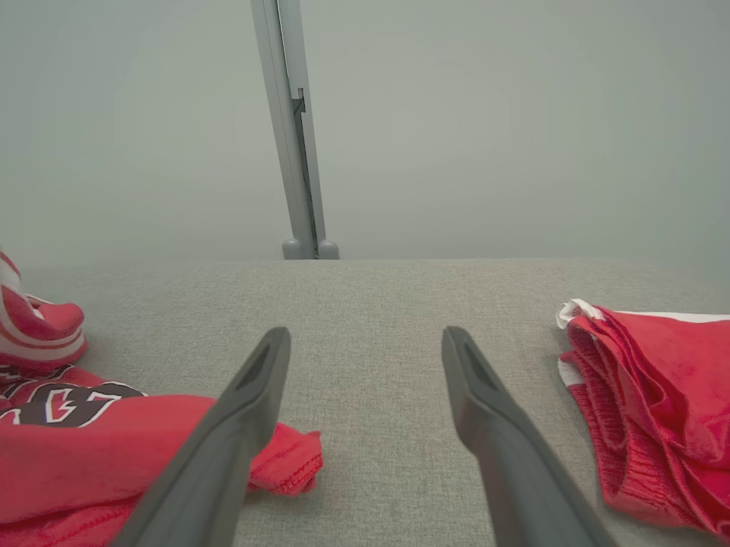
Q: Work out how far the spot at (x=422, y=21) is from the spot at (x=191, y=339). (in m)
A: approx. 0.532 meters
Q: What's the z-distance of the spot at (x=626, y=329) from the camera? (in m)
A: approx. 0.206 meters
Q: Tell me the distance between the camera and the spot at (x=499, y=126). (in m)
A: approx. 0.617 meters
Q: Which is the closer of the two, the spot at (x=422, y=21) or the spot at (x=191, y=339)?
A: the spot at (x=191, y=339)
